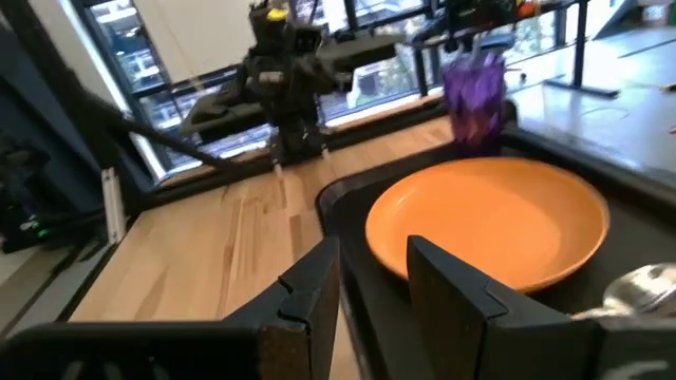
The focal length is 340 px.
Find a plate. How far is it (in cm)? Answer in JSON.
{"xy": [512, 214], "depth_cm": 41.1}
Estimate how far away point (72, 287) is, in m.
0.530
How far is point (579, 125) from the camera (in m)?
2.484
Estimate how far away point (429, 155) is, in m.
0.590
